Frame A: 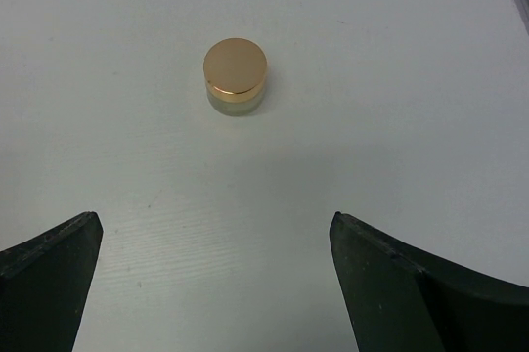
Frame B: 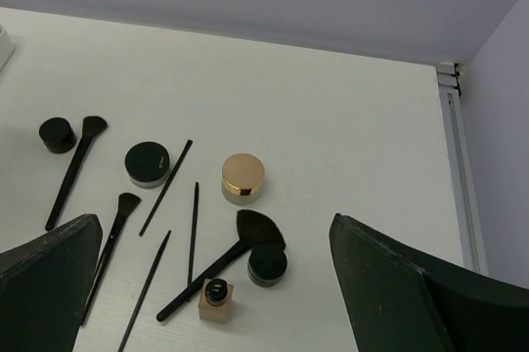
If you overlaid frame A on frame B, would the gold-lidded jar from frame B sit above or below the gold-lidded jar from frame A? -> below
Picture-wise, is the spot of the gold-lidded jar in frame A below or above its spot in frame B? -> above
